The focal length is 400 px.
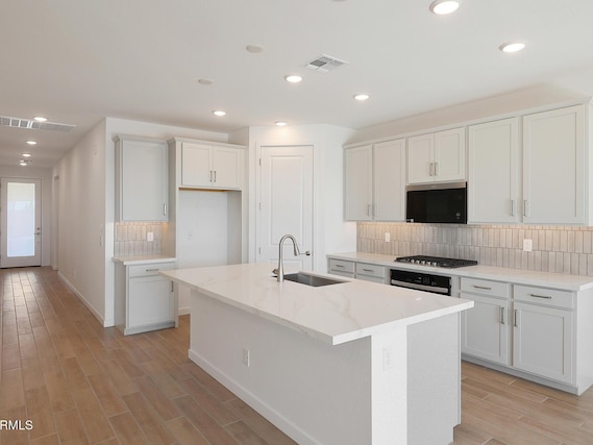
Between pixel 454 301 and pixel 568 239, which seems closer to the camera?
pixel 454 301

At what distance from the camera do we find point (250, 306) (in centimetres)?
223

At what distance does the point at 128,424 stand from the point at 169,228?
274cm

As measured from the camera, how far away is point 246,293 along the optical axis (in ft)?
8.37

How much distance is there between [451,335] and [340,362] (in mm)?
764

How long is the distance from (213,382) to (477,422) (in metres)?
1.99

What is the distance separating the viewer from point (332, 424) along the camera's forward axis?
7.12ft

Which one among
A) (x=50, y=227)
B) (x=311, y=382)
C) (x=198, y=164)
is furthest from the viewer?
(x=50, y=227)

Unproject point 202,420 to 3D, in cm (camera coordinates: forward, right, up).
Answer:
(268, -64, -134)

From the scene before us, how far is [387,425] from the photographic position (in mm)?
1992

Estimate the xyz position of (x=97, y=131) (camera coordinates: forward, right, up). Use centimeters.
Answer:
(512, -259, 118)

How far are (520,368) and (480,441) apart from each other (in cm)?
114

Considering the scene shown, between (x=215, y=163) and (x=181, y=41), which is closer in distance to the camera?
(x=181, y=41)

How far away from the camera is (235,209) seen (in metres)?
5.54

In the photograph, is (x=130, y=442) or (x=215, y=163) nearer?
(x=130, y=442)

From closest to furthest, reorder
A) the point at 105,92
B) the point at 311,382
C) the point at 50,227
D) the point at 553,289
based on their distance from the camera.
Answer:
the point at 311,382 → the point at 553,289 → the point at 105,92 → the point at 50,227

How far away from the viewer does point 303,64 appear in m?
3.04

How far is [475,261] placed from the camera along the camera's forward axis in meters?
4.17

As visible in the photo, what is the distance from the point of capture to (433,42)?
2658mm

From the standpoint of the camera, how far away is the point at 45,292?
22.7ft

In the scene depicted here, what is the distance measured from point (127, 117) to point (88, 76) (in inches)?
58.3

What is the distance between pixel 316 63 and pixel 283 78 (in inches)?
17.2

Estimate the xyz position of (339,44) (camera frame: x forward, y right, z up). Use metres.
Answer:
(2.70, 0.29, 1.21)
